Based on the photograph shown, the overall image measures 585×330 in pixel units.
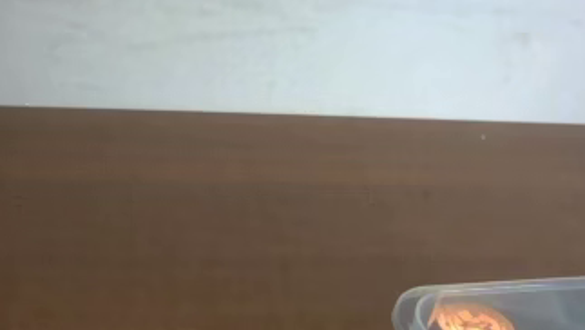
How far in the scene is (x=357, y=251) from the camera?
1.465 ft

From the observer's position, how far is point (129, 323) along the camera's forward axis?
0.34 meters

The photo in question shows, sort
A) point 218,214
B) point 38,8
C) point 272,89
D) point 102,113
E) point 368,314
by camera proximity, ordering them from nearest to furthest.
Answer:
1. point 368,314
2. point 218,214
3. point 38,8
4. point 102,113
5. point 272,89

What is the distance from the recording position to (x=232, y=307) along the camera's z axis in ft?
1.21

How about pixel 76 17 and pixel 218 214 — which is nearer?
pixel 218 214

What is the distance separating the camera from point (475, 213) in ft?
1.72

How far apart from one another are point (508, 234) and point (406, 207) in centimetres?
8.0

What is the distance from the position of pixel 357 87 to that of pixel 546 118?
0.777ft

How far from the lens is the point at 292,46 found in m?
0.63

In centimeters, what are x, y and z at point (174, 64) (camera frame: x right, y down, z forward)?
(-12.4, -10.5, 60.8)

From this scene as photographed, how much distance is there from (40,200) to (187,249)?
0.423 ft

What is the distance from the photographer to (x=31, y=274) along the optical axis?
0.36 meters

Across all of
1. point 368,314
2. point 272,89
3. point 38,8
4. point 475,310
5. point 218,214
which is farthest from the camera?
point 272,89

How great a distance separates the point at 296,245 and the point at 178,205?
0.327 feet

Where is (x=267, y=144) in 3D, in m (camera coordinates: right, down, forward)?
(-0.027, -0.020, 0.588)

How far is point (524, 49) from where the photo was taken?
69.2 centimetres

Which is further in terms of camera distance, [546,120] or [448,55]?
[546,120]

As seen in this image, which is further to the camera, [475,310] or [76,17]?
[76,17]

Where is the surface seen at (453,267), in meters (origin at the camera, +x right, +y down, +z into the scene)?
(0.115, 0.075, 0.447)

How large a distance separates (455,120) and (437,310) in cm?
49.2

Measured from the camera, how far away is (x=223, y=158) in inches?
21.55

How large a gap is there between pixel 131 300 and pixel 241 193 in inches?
6.29

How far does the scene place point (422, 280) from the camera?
16.81 inches
